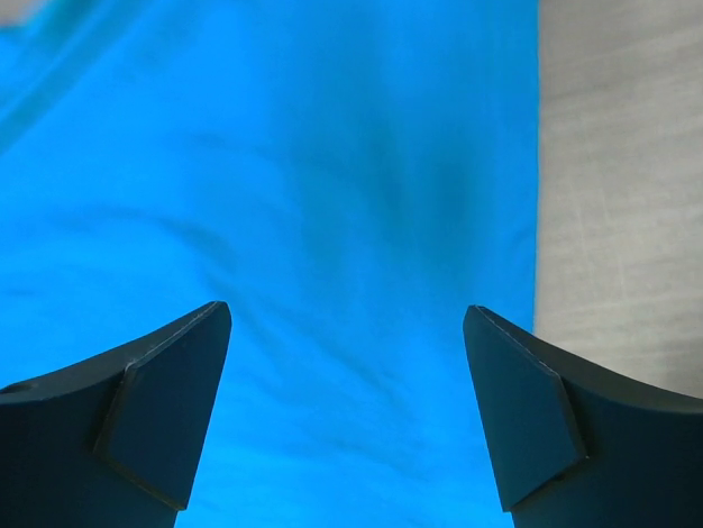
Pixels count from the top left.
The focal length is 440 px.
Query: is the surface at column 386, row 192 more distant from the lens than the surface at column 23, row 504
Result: Yes.
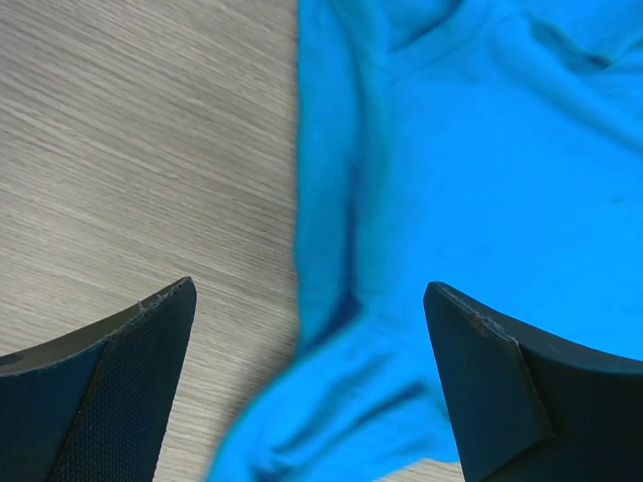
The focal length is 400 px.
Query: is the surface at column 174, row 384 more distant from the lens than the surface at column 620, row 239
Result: No.
